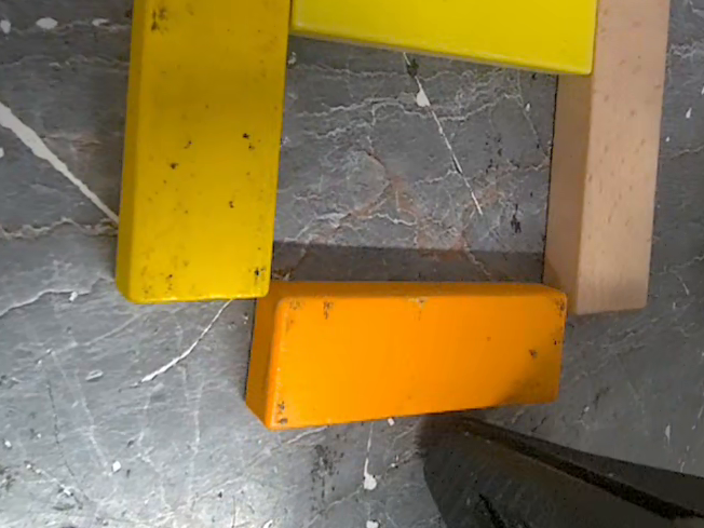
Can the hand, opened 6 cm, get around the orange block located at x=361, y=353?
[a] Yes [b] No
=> [a]
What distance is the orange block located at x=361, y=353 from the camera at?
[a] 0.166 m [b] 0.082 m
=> [a]
